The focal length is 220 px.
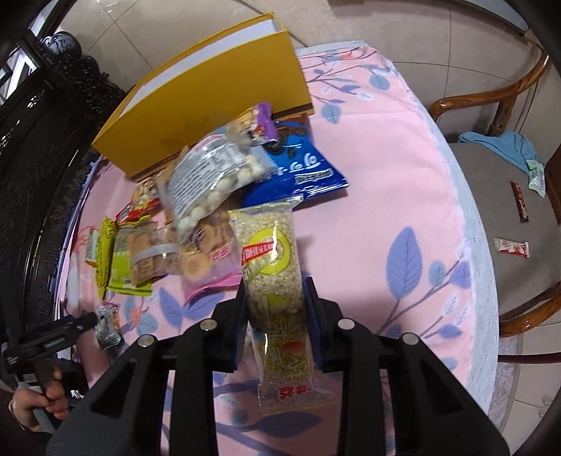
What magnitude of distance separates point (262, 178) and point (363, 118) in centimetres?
15.0

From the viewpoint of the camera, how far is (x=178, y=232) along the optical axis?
7.19 inches

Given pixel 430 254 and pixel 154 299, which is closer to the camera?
pixel 430 254

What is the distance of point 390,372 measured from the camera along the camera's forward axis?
0.200 feet

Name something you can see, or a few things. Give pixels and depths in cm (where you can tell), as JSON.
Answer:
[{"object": "blue bag", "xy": [297, 172], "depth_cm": 18.5}, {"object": "wooden chair", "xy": [508, 217]}, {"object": "yellow box", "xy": [210, 101], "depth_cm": 21.3}]

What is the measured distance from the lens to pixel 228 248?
173 mm

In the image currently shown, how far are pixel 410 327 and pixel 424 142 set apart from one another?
0.606 feet

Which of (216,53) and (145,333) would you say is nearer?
(145,333)

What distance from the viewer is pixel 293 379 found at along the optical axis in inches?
3.82

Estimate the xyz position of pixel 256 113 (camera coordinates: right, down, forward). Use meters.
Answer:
(-0.025, -0.130, 0.215)

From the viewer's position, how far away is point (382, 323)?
0.445 ft

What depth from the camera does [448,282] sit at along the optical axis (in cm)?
12.7

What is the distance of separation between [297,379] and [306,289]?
0.053 meters

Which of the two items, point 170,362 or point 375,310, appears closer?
point 170,362

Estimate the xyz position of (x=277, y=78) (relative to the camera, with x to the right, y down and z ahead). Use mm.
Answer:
(-1, -166, 195)

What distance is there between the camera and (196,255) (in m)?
0.182

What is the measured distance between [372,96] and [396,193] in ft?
0.517

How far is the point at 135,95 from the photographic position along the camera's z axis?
0.315 meters
